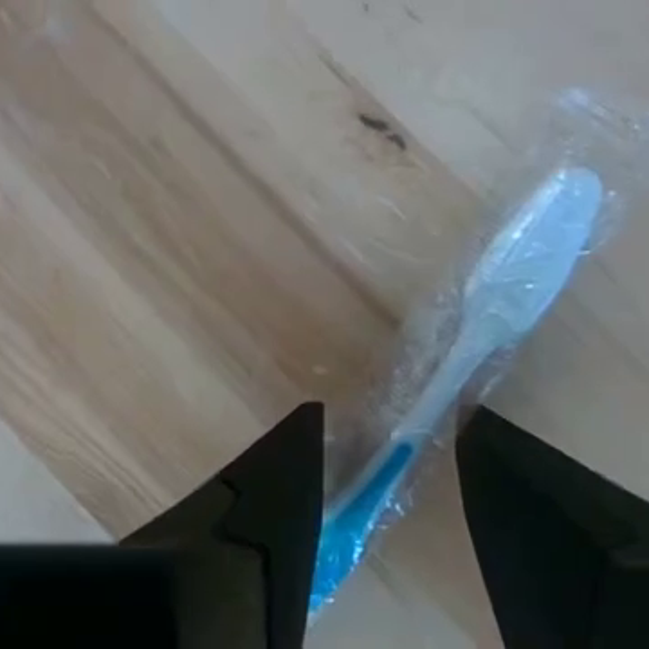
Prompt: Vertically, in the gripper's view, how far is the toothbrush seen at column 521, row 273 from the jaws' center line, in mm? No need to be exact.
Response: up by 26 mm

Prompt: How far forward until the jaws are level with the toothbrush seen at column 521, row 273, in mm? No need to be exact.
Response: about 11 mm

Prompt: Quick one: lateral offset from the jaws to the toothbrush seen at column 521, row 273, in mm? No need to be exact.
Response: right by 24 mm

